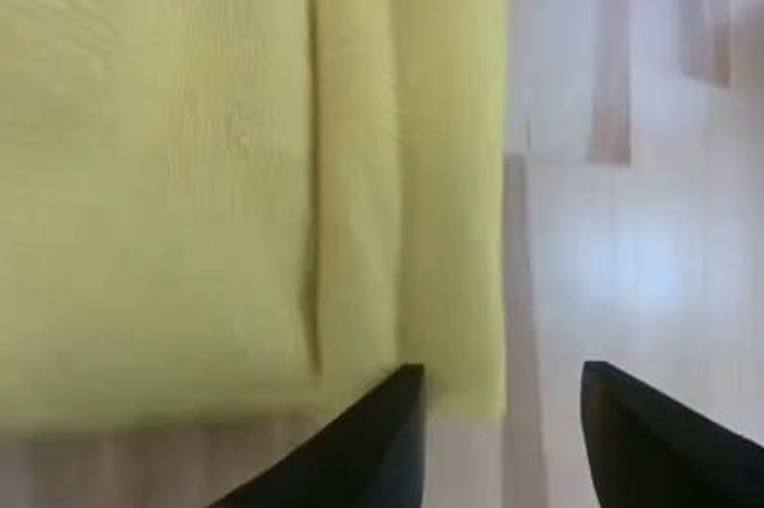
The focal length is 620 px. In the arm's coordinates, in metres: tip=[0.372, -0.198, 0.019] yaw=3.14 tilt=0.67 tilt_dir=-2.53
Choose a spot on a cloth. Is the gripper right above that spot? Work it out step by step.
Cloth: pixel (467, 364)
Going straight down, the gripper lands at: (457, 382)
Offset right in the picture ≈ 0.002 m
Offset up in the picture ≈ 0.004 m
Picture right, in the arm's axes = (cos(yaw), sin(yaw)) = (cos(3.14), sin(3.14)) = (-1.000, 0.002)
Picture up, in the arm's axes = (-sin(yaw), cos(yaw)) = (-0.002, -1.000)
Move = offset right × picture right + offset up × picture up = 0.002 × (-1.000, 0.002) + 0.004 × (-0.002, -1.000) = (-0.002, -0.004) m
Target = tip + move = (0.372, -0.198) + (-0.002, -0.004) = (0.370, -0.202) m
Length of the move = √((-0.002)² + (-0.004)²) = 0.004 m
Lined up (within 0.02 m)? 0.004 < 0.02, so yes
